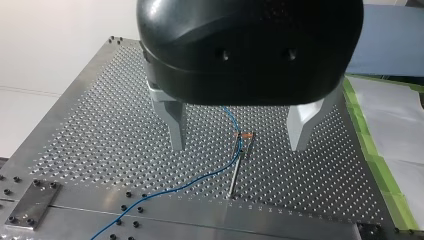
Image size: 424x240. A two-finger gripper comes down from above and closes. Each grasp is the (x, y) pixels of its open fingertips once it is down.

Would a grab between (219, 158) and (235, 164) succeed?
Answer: No

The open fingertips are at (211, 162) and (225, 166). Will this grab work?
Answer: No

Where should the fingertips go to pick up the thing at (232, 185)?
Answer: [[228, 172], [242, 177]]

